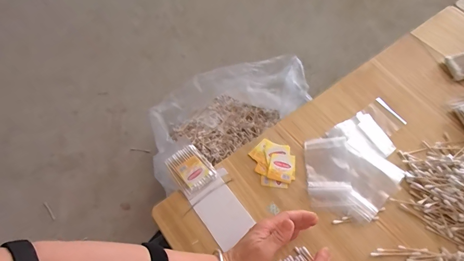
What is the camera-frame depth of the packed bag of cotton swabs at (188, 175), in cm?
51.1
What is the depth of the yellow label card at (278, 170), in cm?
51.3
